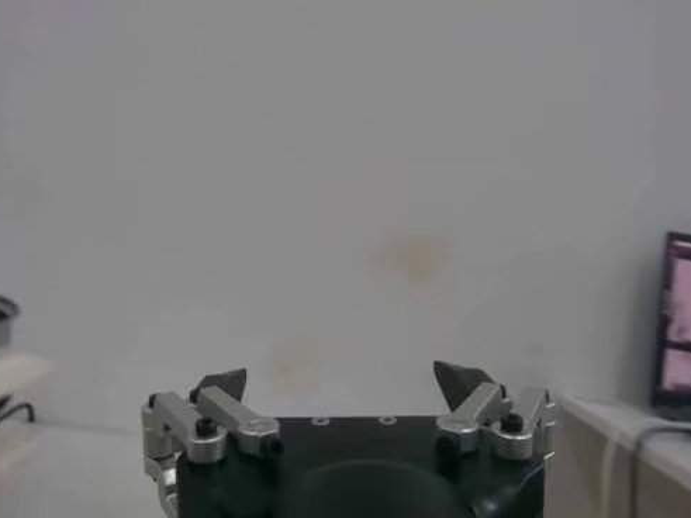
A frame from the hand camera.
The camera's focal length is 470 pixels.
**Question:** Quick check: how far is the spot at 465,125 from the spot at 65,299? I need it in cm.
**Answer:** 64 cm

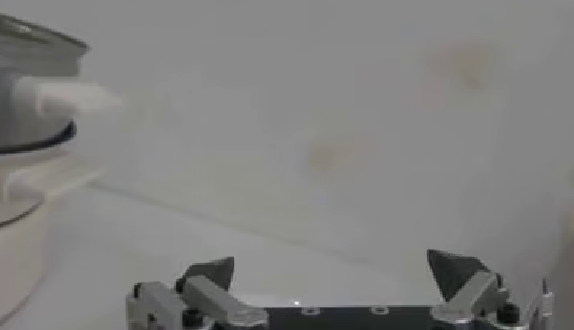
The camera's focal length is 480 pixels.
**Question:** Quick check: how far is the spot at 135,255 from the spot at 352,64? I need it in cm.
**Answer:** 37 cm

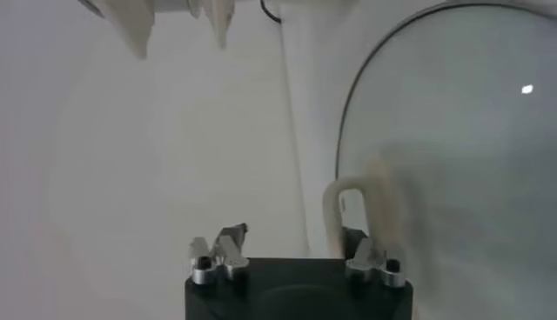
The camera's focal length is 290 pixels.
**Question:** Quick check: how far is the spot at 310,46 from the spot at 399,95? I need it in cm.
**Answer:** 21 cm

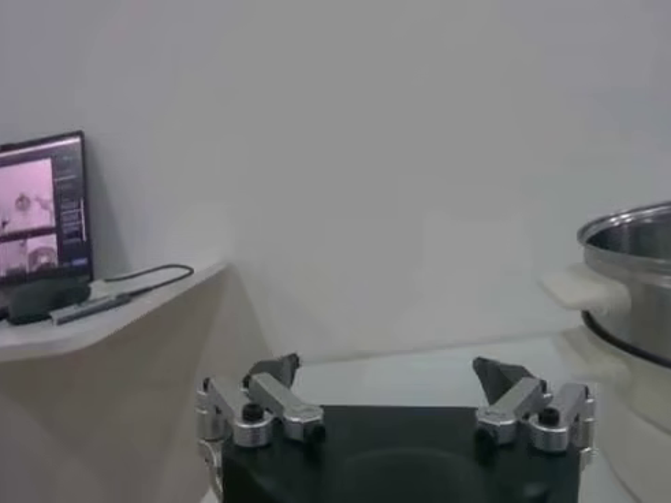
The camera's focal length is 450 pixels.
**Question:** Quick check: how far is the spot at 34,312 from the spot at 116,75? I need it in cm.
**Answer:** 43 cm

